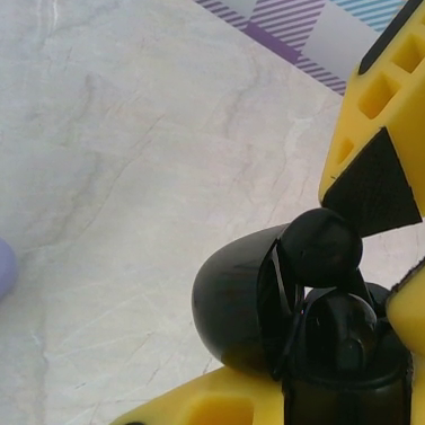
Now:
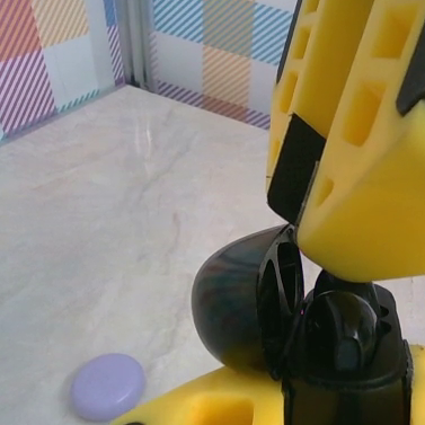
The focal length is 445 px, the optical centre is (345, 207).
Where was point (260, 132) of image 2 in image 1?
[210, 16]
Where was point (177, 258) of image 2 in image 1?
[84, 130]
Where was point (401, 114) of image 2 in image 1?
moved
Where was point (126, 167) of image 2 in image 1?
[26, 0]
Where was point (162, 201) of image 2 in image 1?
[73, 56]
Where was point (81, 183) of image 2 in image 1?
out of view
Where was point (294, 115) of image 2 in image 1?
moved
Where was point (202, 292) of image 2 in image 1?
on the gripper
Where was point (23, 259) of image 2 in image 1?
out of view
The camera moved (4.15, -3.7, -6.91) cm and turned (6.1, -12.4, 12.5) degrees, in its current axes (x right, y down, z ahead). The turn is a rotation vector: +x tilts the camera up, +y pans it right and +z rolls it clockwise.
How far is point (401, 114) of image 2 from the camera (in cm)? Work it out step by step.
Match in image 1: it moved, so can't triangulate
Estimated depth ≈ 5.5 cm
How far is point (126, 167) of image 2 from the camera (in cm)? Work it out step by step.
Match in image 1: (26, 0)
Lens distortion: too large to triangulate
Estimated depth ≈ 55.4 cm
